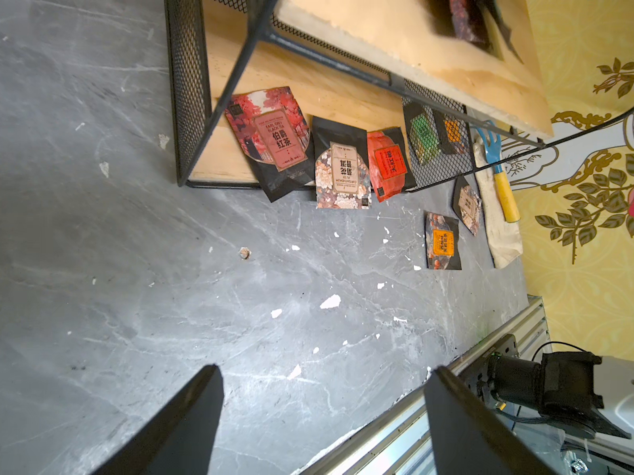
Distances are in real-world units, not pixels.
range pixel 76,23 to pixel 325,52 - 0.204 m
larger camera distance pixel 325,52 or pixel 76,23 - pixel 76,23
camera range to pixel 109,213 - 0.182 m
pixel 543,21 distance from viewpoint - 0.580 m
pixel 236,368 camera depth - 0.218 m
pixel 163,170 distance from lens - 0.204 m
